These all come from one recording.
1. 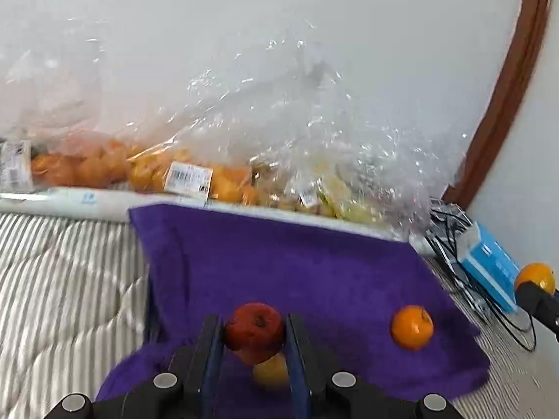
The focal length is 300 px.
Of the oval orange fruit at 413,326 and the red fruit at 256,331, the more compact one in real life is the red fruit.
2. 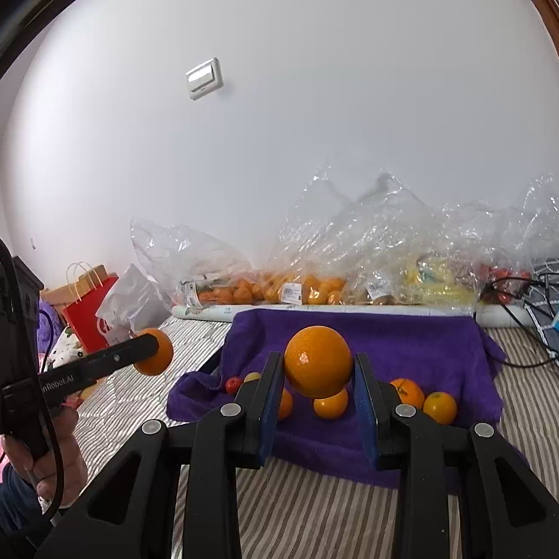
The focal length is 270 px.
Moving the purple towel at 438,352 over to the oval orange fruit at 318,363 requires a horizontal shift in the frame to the left.
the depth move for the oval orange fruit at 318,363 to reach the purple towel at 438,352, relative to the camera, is farther
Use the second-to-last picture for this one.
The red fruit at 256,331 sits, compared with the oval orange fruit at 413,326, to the left in the photo.
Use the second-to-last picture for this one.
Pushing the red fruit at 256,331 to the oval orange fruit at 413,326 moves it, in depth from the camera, farther
